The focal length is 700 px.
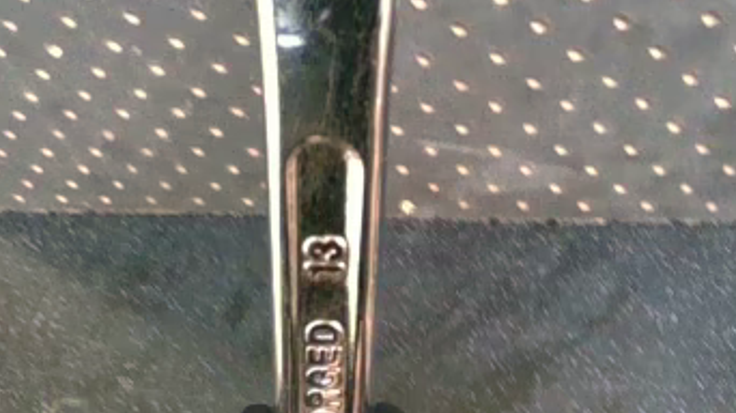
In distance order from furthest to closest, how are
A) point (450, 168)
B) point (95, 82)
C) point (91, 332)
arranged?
point (91, 332)
point (450, 168)
point (95, 82)

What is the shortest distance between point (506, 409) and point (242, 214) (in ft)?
0.513

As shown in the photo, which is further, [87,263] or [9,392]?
[87,263]

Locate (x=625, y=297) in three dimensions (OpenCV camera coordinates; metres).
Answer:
(0.109, 0.039, 0.309)

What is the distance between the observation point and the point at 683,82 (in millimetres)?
252

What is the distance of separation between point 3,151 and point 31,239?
58 millimetres

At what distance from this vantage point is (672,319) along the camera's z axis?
302mm

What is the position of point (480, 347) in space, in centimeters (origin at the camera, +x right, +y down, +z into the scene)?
(4.8, 6.0, 30.6)

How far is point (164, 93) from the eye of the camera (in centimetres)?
28.1

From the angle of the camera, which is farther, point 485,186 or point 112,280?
point 112,280

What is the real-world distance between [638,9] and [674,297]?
0.442ft

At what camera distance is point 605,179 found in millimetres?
301

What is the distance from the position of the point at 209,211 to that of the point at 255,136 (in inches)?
2.83

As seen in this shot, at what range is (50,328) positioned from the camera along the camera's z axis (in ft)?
1.101

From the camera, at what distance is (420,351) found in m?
0.308

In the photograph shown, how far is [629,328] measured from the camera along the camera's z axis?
0.992ft

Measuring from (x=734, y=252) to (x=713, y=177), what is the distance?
0.041m

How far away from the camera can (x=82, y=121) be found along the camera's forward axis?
0.989 ft

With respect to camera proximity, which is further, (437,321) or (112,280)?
(112,280)

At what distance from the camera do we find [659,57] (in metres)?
0.243

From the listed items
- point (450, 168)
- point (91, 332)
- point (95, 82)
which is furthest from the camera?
point (91, 332)

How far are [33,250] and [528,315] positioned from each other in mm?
254

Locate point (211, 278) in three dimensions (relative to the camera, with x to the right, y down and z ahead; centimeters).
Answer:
(-7.7, 3.5, 33.8)
